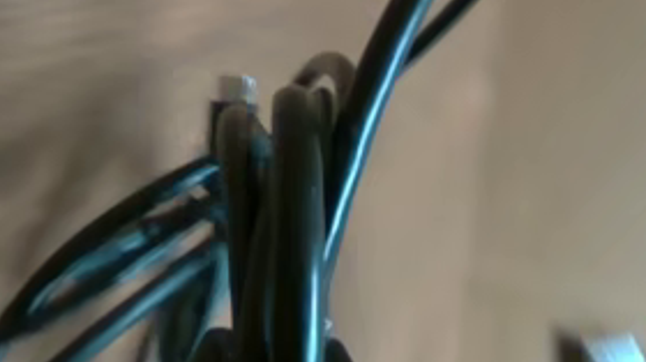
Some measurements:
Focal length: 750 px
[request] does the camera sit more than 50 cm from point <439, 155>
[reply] yes
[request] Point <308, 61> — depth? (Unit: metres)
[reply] 0.348 m
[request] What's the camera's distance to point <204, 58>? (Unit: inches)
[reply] 10.2 in
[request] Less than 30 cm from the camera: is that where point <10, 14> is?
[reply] yes
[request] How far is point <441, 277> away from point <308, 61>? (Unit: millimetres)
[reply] 491 mm
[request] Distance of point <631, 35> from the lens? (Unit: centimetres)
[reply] 76.6 cm
